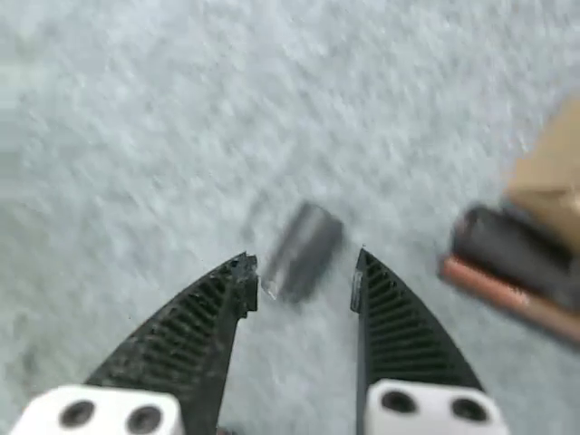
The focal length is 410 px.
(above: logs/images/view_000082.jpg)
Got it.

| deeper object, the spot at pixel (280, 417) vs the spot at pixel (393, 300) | the spot at pixel (280, 417) |
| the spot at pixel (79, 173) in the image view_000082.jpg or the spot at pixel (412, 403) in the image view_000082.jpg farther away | the spot at pixel (79, 173) in the image view_000082.jpg |
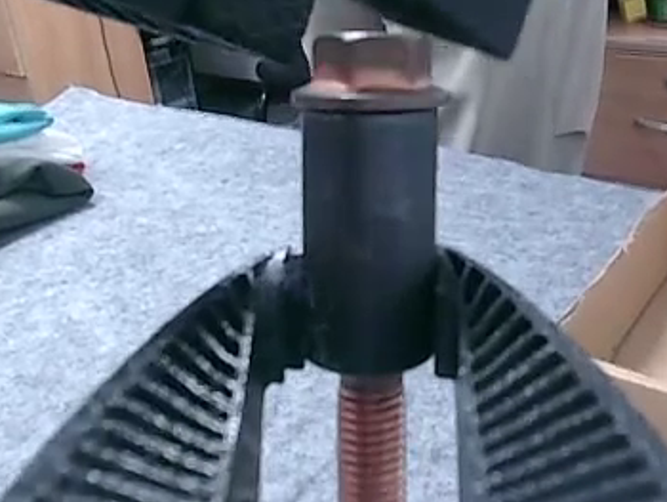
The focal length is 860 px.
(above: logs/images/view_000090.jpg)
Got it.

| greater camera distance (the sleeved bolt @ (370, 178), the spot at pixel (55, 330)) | the spot at pixel (55, 330) |
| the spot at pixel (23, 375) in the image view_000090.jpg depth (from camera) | 397 mm |
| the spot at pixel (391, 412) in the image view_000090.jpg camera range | 131 mm |
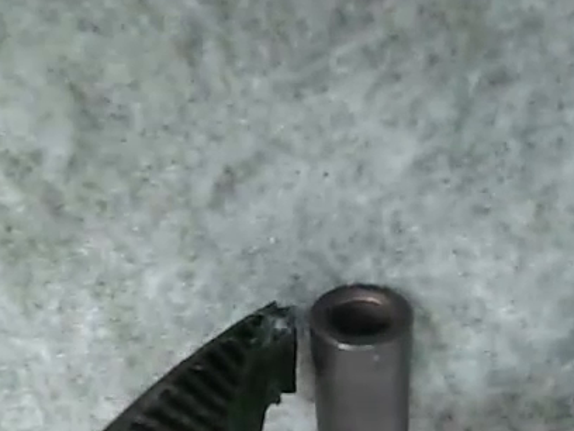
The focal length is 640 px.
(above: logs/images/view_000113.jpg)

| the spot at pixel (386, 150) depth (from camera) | 101 mm |
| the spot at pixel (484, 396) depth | 121 mm |
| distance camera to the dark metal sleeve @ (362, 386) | 108 mm |
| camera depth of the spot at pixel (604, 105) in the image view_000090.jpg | 1189 mm |
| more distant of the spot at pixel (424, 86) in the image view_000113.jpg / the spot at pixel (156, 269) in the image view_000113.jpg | the spot at pixel (156, 269) in the image view_000113.jpg |
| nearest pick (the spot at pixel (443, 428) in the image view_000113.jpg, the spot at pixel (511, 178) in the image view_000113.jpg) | the spot at pixel (511, 178) in the image view_000113.jpg |
